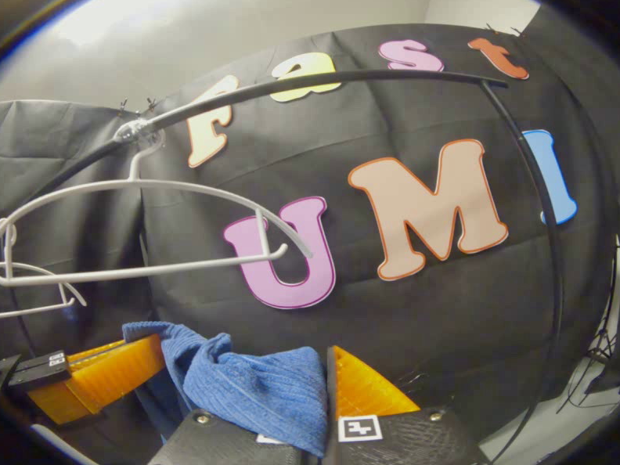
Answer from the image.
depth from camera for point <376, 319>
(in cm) 55.3
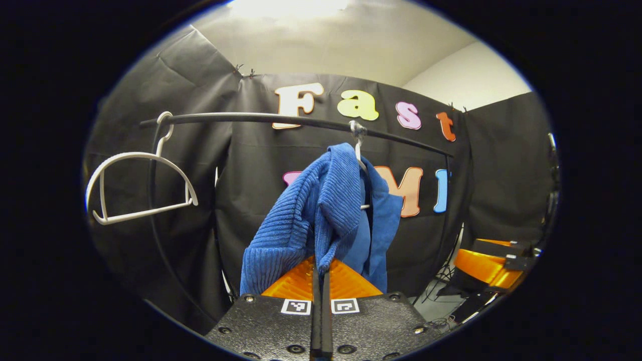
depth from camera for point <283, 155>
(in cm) 69.3
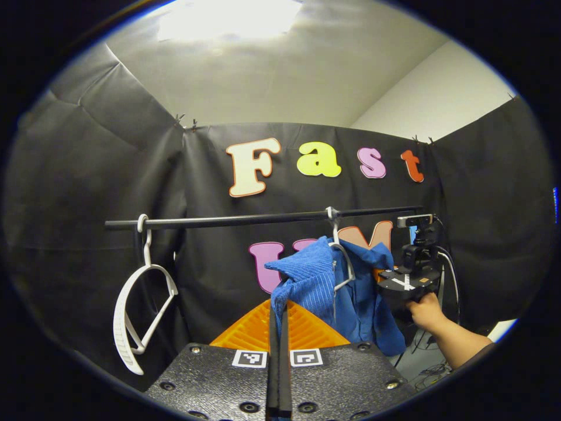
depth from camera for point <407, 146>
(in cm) 105.3
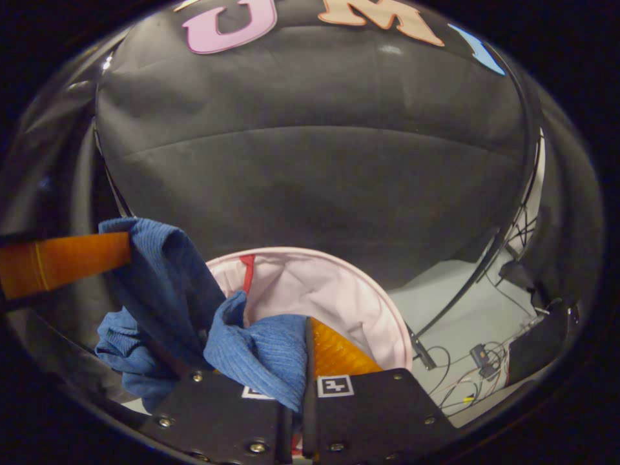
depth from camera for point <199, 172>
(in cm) 46.0
